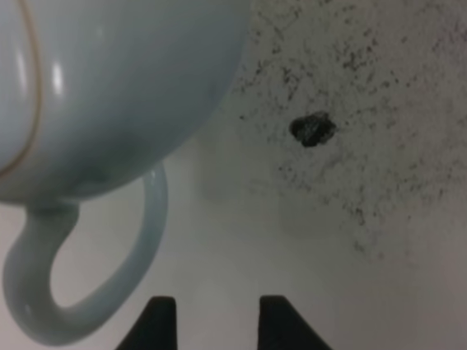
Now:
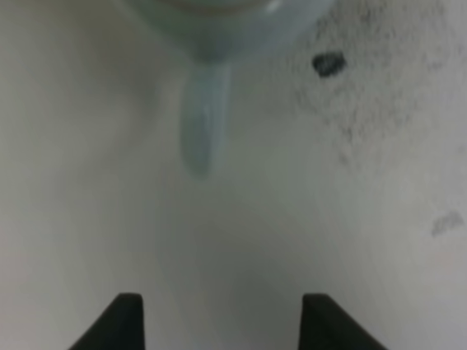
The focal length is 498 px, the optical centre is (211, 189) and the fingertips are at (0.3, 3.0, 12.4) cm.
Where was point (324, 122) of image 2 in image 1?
[322, 201]
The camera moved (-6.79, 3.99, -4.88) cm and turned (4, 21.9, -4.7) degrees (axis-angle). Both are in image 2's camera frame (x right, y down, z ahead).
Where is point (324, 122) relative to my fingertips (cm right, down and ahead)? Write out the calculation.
Same point in image 1: (322, 201)
Lens distortion: small
Without the rotation = (322, 201) rotated by (-4, -21.9, 4.7) degrees = (127, 237)
Parallax in x = 127 - 324 = -197 px
Pixels from centre = 127 - 211 = -84 px
Depth = (focal length × move right - pixels from centre × move ahead) / parallax = (498 × (-6.79) - (-84) × (-4.88)) / (-197) = (-3381.42 - 409.92) / (-197) = -3791.34 / (-197) = 19.2 cm
Right of the camera = (x - centre x) × depth / focal length = (324 - 211) × 19.2 / 498 = 4.4 cm
Down from the camera = (y - centre y) × depth / focal length = (122 - 189) × 19.2 / 498 = -2.6 cm
From the fingertips = (right, down, depth) - fingertips = (4.4, -2.6, 19.2) - (0.3, 3.0, 12.4) = (4.1, -5.6, 6.8) cm
Between the fingers? no
